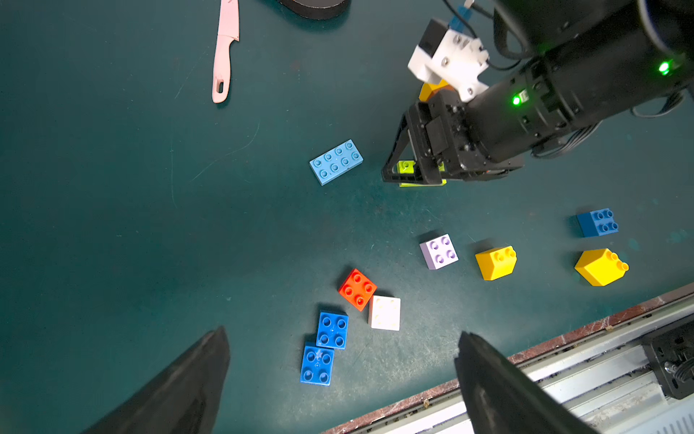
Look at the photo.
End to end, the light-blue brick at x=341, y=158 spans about 2.5 inches.
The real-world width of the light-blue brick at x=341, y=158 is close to 1.3 inches.
